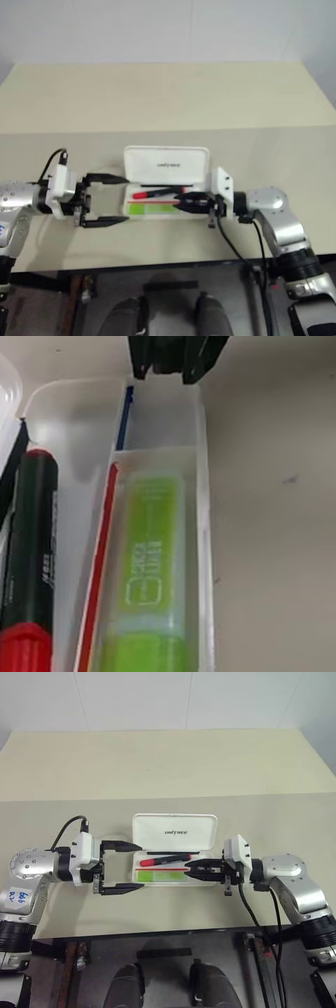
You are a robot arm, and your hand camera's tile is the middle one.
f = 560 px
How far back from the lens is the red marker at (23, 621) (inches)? Roughly 7.3 inches from the viewpoint.
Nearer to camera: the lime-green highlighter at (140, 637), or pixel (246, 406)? The lime-green highlighter at (140, 637) is closer to the camera.
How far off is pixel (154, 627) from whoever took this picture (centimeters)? It's about 18.7 centimeters away.
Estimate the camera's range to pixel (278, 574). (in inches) I'd estimate 7.8 inches.
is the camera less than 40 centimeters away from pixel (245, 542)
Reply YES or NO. YES
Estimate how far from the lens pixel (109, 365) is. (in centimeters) Somewhere near 31.2 centimeters.
